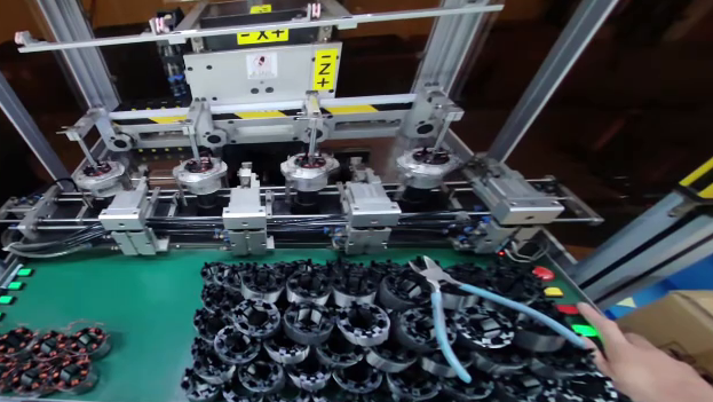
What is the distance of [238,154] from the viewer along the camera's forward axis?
79.3cm

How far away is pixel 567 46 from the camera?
0.827 meters

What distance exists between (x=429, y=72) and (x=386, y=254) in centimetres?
87.9

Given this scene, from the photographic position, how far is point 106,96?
3.402 ft

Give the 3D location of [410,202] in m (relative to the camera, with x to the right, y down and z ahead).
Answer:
(0.082, 0.004, 0.698)

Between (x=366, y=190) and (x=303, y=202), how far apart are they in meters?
0.149

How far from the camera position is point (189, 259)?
592mm

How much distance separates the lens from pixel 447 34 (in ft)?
3.791

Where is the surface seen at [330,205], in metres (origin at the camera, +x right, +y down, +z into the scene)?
(-0.052, 0.013, 0.741)

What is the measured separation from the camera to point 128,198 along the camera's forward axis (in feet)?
1.557

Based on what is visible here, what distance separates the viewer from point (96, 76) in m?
0.972

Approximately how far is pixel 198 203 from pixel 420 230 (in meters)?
0.383

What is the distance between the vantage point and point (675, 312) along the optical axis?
0.601 m

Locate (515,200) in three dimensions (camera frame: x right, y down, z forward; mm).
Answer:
(188, 2, 575)

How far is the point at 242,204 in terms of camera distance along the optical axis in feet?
1.621
